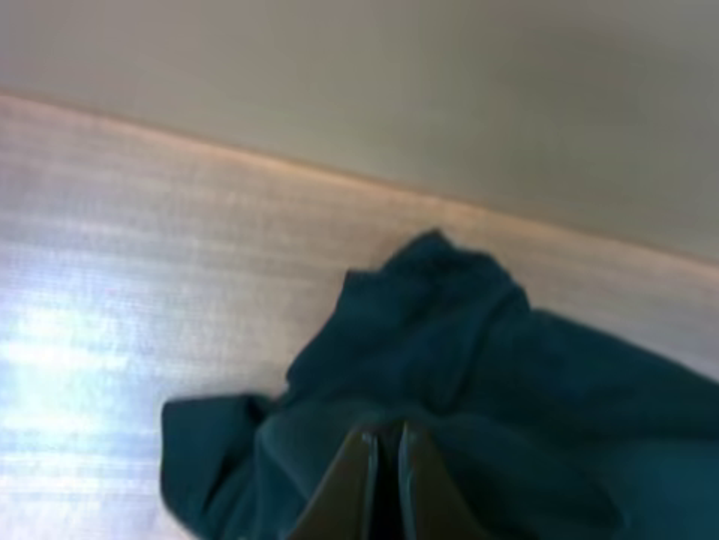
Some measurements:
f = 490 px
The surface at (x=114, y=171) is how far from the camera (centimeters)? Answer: 39.9 cm
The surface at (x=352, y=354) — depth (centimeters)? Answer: 36.9 cm
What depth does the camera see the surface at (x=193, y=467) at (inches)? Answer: 13.3 in
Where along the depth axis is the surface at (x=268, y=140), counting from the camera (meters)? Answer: 0.406 m
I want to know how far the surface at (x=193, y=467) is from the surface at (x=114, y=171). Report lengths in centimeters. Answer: 23.6 cm
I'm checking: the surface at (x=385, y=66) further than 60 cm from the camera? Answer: No
